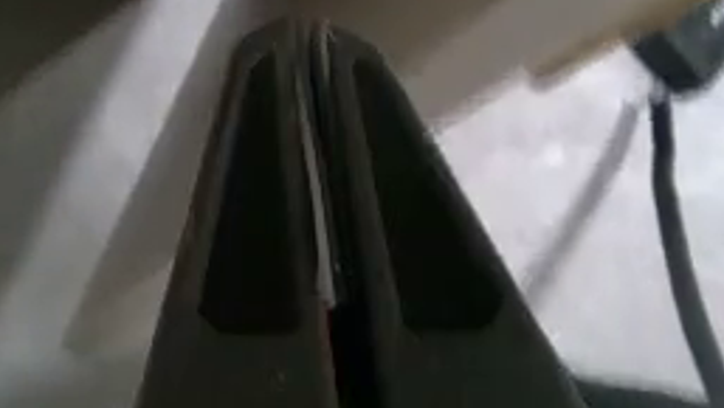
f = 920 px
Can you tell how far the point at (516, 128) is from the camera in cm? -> 94
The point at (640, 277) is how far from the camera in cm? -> 99
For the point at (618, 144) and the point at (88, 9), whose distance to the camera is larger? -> point at (618, 144)
